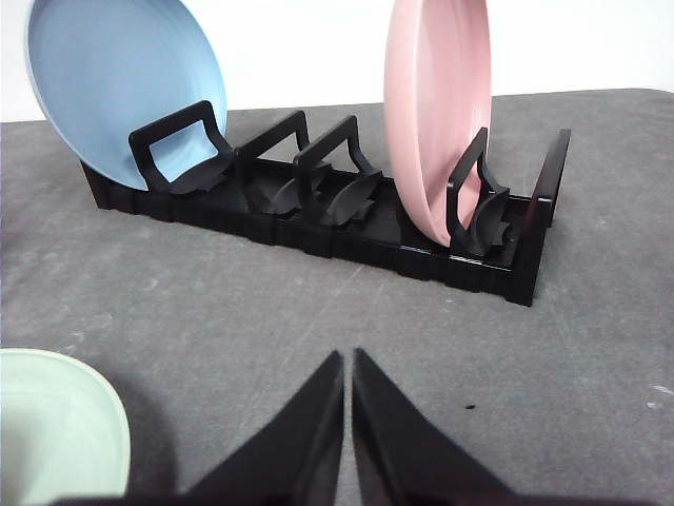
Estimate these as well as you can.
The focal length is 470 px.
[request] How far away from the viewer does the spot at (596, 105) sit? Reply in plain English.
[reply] Looking through the camera, the spot at (596, 105) is about 0.636 m away.
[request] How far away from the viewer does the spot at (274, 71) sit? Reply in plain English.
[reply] Looking through the camera, the spot at (274, 71) is about 0.682 m away.
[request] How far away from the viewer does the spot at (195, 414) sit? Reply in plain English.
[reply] Looking through the camera, the spot at (195, 414) is about 0.257 m away.
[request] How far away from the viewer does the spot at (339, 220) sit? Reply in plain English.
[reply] Looking through the camera, the spot at (339, 220) is about 0.381 m away.
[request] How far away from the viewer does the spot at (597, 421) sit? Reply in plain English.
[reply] Looking through the camera, the spot at (597, 421) is about 0.241 m away.
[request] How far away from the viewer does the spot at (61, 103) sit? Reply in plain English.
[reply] Looking through the camera, the spot at (61, 103) is about 0.382 m away.
